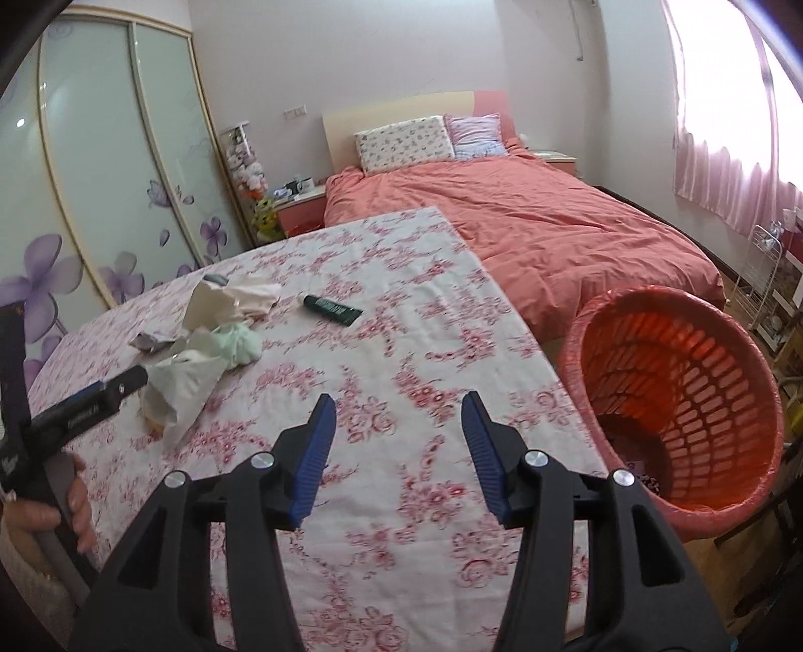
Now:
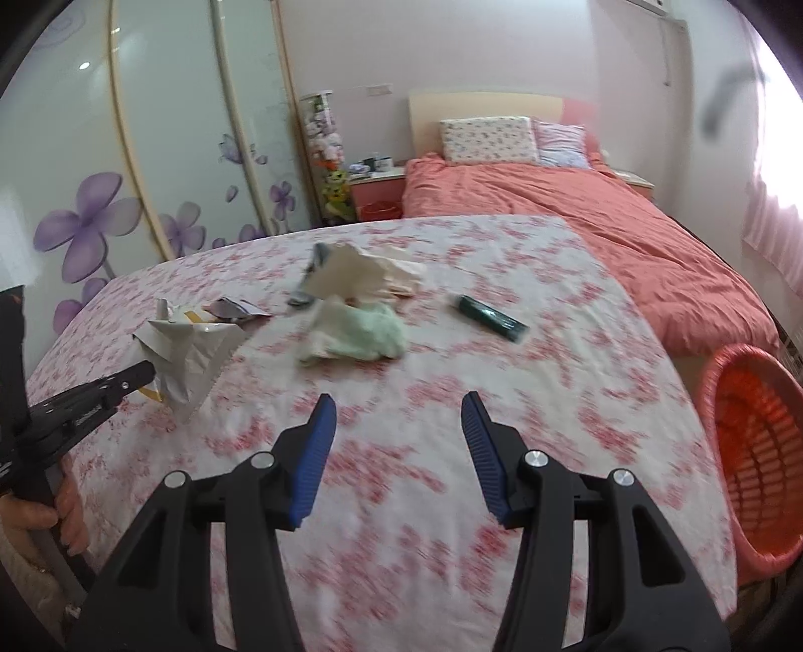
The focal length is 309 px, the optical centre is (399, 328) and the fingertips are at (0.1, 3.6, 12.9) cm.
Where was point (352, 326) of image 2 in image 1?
[214, 346]
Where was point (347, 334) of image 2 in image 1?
[213, 352]
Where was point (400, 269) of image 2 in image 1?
[251, 293]
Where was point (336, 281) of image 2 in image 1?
[201, 314]
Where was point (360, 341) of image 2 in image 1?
[223, 356]
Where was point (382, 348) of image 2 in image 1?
[238, 358]
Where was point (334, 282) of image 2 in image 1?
[199, 315]
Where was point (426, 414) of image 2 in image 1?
[266, 393]
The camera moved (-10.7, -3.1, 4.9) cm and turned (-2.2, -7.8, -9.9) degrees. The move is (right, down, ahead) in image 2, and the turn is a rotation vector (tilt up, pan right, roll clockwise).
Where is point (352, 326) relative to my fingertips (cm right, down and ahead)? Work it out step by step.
Match in image 1: (214, 346)
Lens distortion: too large to triangulate
Depth ≈ 25.0 cm
Right of the camera = (x - centre x) × depth / focal length = (352 - 399) × 25.0 / 309 = -3.8 cm
Down from the camera = (y - centre y) × depth / focal length = (326 - 328) × 25.0 / 309 = -0.2 cm
From the fingertips = (right, down, depth) - fingertips = (-3.8, -0.2, 25.0) - (0.1, 3.6, 12.9) = (-3.9, -3.8, 12.1) cm
Between the fingers? no
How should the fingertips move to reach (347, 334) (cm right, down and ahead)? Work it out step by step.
Match in image 1: (213, 352)
Lens distortion: too large to triangulate
Depth ≈ 25.1 cm
Right of the camera = (x - centre x) × depth / focal length = (347 - 399) × 25.1 / 309 = -4.2 cm
Down from the camera = (y - centre y) × depth / focal length = (334 - 328) × 25.1 / 309 = 0.5 cm
From the fingertips = (right, down, depth) - fingertips = (-4.2, 0.5, 25.1) - (0.1, 3.6, 12.9) = (-4.3, -3.1, 12.2) cm
Between the fingers? no
